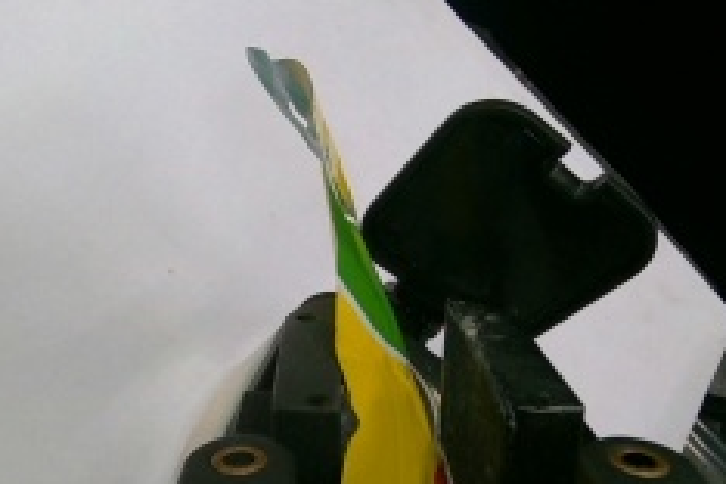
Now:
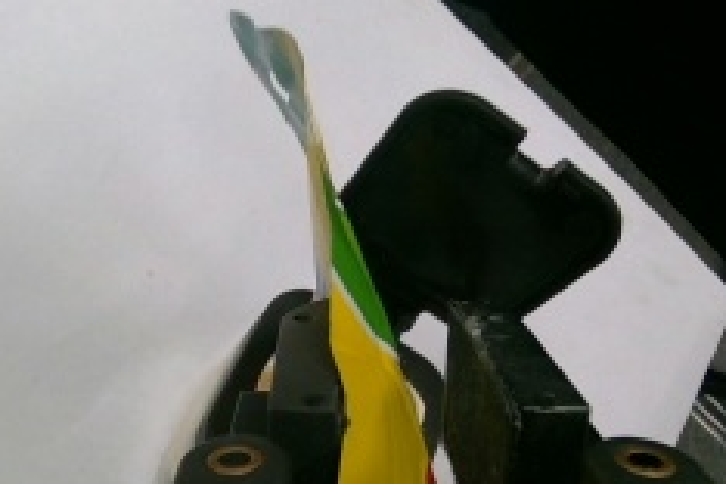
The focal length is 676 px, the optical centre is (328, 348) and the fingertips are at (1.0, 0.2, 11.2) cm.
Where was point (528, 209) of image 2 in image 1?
[565, 221]
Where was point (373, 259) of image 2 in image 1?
[402, 265]
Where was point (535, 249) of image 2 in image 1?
[568, 261]
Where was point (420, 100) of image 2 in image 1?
[464, 109]
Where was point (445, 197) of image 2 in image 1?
[482, 205]
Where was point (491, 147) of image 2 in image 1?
[534, 158]
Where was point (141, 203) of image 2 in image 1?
[163, 201]
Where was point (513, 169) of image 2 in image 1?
[554, 180]
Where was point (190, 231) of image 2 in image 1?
[212, 231]
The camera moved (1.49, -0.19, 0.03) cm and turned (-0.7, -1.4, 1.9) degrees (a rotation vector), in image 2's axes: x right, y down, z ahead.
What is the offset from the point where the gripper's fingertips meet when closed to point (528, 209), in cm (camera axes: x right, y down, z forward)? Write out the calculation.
In image 1: (565, 221)
Lens distortion: small
Without the rotation = (565, 221) rotated by (0.7, 1.4, -1.9) degrees = (580, 203)
Shift in x = 580 - 528 = 52 px
Pixels from centre = 580 - 328 = 252 px
Depth = (focal length * move right - pixels from centre * move ahead) / shift = (676 * 1.49 - 252 * 0.03) / 52 = (1007.24 - 7.56) / 52 = 999.68 / 52 = 19.2 cm
Right of the camera = (x - centre x) * depth / focal length = (528 - 328) * 19.2 / 676 = 5.7 cm
Down from the camera = (y - centre y) * depth / focal length = (209 - 348) * 19.2 / 676 = -3.9 cm
Offset = (right, down, depth) - fingertips = (5.7, -3.9, 19.2) - (1.0, 0.2, 11.2) = (4.7, -4.1, 8.0) cm
Between the fingers? no
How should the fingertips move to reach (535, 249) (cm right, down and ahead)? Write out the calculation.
In image 1: (568, 261)
Lens distortion: small
Without the rotation = (568, 261) rotated by (0.7, 1.4, -1.9) degrees = (584, 243)
Shift in x = 584 - 535 = 49 px
Pixels from centre = 584 - 328 = 256 px
Depth = (focal length * move right - pixels from centre * move ahead) / shift = (676 * 1.49 - 256 * 0.03) / 49 = (1007.24 - 7.68) / 49 = 999.56 / 49 = 20.4 cm
Right of the camera = (x - centre x) * depth / focal length = (535 - 328) * 20.4 / 676 = 6.2 cm
Down from the camera = (y - centre y) * depth / focal length = (249 - 348) * 20.4 / 676 = -3.0 cm
Offset = (right, down, depth) - fingertips = (6.2, -3.0, 20.4) - (1.0, 0.2, 11.2) = (5.2, -3.2, 9.2) cm
Between the fingers? no
